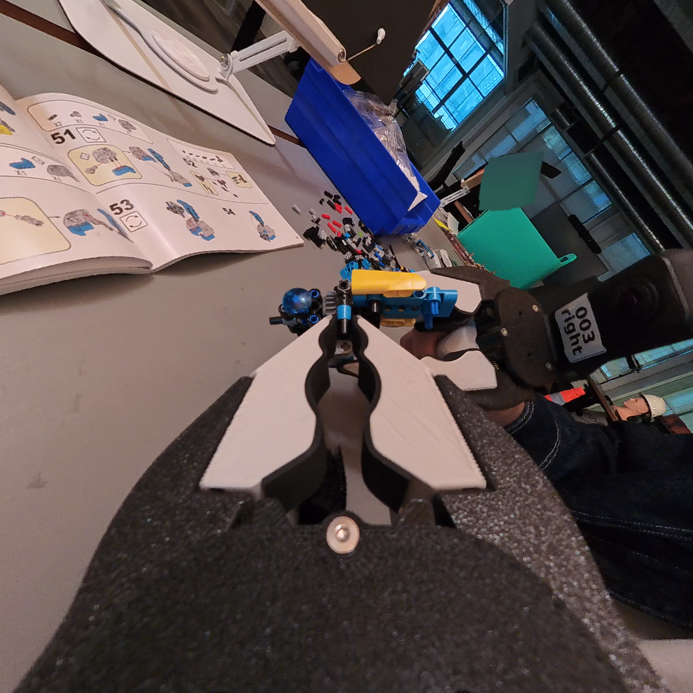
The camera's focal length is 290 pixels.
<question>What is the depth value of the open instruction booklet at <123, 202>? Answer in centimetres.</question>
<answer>18.3</answer>
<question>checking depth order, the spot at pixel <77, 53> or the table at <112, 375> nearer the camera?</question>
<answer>table at <112, 375></answer>
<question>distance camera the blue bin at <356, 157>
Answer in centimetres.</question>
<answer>48.2</answer>
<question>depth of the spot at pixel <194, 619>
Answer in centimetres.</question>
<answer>4.2</answer>
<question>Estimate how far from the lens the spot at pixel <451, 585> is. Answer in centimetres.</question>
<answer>4.5</answer>
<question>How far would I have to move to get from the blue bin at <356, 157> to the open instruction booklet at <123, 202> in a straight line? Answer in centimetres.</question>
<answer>40.4</answer>
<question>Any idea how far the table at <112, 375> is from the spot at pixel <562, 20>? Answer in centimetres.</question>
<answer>651.9</answer>
